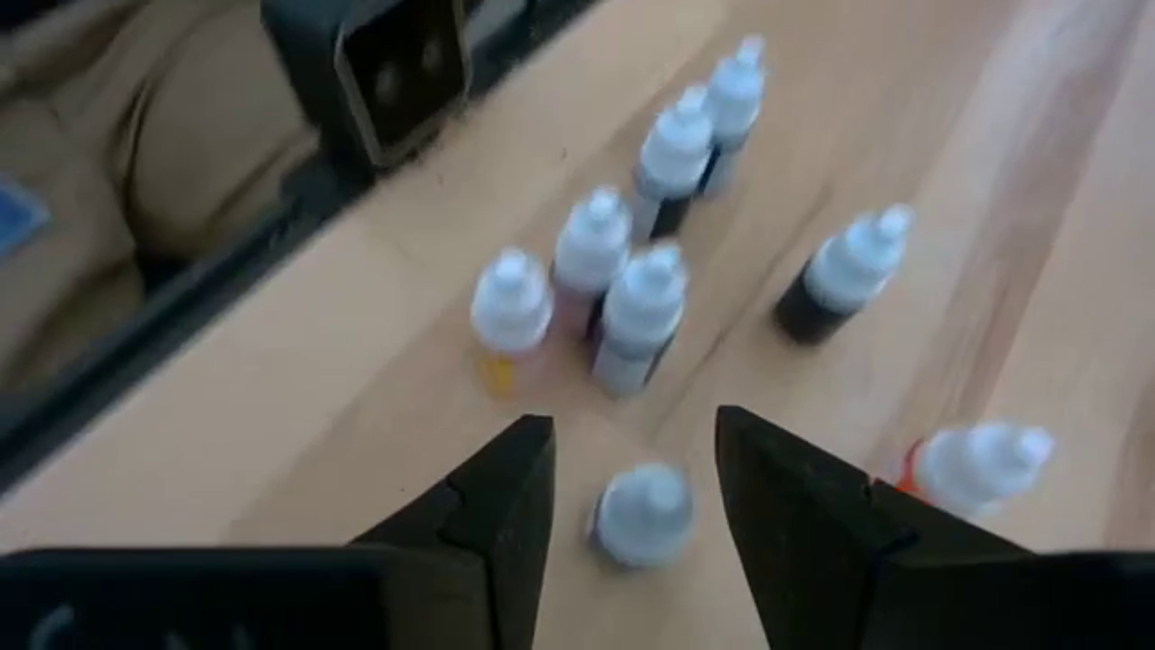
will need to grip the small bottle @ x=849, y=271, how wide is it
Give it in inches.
0.7 in
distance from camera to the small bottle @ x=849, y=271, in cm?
14.0 cm
